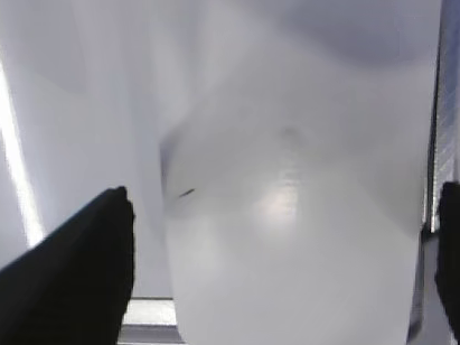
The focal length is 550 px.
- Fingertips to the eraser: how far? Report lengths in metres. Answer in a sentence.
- The gap between the jaw tips and the eraser is about 0.024 m.
